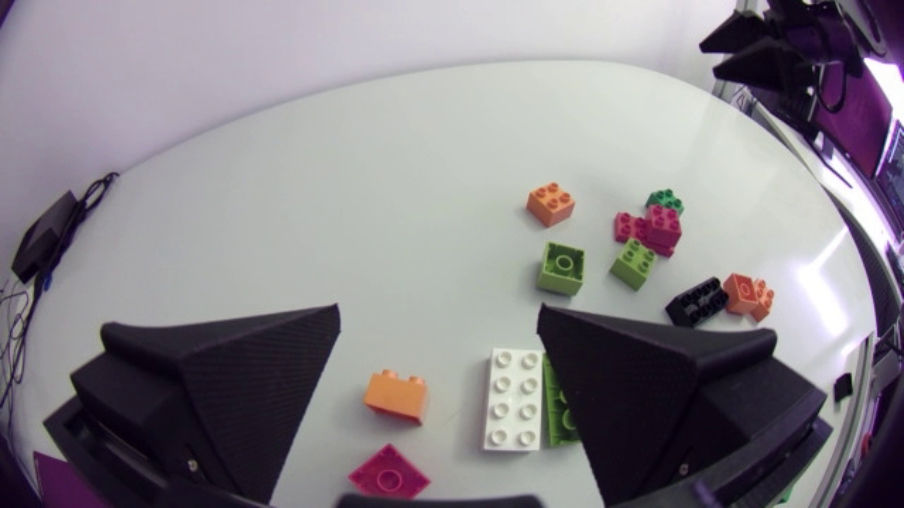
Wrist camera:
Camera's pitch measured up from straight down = 38°
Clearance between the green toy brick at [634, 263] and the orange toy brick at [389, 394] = 17.2 centimetres
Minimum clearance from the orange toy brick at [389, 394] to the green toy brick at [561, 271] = 10.9 centimetres
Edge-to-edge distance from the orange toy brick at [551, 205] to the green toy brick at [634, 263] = 5.9 centimetres
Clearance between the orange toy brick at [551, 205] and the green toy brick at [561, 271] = 3.6 centimetres
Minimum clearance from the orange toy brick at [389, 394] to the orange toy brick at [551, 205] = 17.1 centimetres
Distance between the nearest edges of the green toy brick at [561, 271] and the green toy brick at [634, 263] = 3.1 centimetres
